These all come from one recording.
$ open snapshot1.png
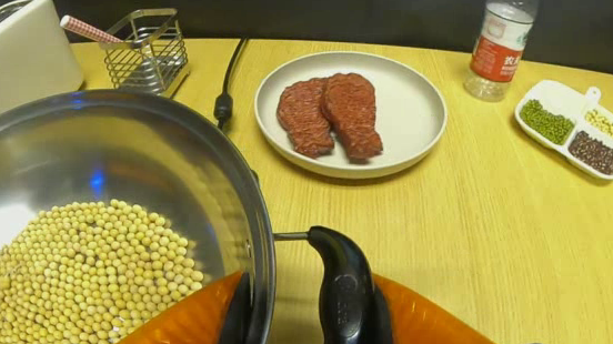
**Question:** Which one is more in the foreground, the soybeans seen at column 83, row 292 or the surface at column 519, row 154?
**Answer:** soybeans seen at column 83, row 292

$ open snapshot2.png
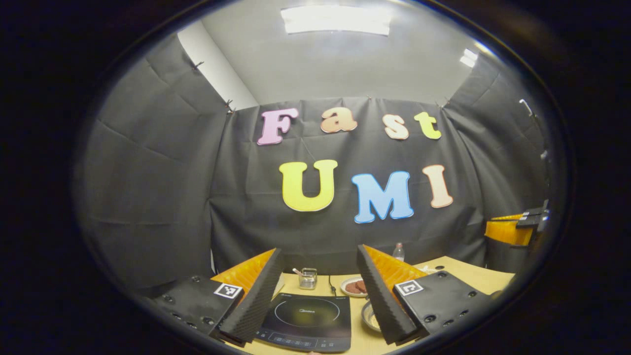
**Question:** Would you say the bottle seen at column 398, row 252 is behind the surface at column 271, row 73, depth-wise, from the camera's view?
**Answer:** No

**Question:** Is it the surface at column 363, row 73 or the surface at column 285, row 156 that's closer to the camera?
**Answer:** surface at column 285, row 156

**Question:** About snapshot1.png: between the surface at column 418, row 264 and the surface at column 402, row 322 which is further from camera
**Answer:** surface at column 418, row 264

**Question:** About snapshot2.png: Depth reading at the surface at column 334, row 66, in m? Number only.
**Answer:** 1.997

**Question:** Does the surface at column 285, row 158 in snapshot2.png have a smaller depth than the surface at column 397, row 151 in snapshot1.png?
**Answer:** No

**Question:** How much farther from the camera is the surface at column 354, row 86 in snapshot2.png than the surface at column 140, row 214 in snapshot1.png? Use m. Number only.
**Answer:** 2.079

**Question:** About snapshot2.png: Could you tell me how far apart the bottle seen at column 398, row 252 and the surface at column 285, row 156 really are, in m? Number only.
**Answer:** 0.955

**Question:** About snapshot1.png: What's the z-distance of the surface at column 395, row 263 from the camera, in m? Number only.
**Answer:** 0.267

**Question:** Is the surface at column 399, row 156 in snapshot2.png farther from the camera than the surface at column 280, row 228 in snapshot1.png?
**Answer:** Yes

